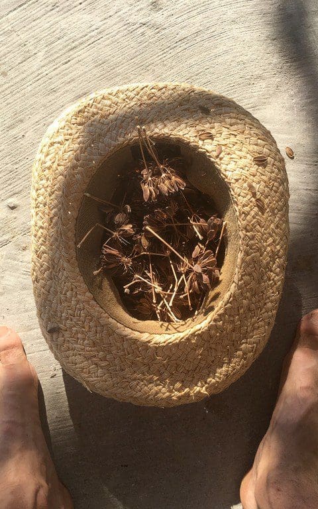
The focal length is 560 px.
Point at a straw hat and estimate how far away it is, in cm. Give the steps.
Position in the image: (98, 301)
Endpoints: (151, 404), (161, 83)
Size in the image = √((161 − 151)² + (404 − 83)²) = 321 px
Physical size ≈ 32.1 cm
Distance = focal length × physical size ÷ size in the image = 560 × 32.1 ÷ 321 = 56.0 cm
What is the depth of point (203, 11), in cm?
69.5
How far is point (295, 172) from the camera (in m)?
0.685
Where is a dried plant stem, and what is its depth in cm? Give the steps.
Position in the image: (153, 289)
Endpoints: (149, 254), (158, 319)
Size in the image = √((158 − 149)² + (319 − 254)²) = 66 px
Physical size ≈ 6.7 cm
Distance = focal length × physical size ÷ size in the image = 560 × 6.7 ÷ 66 = 56.8 cm
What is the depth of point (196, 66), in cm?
69.4
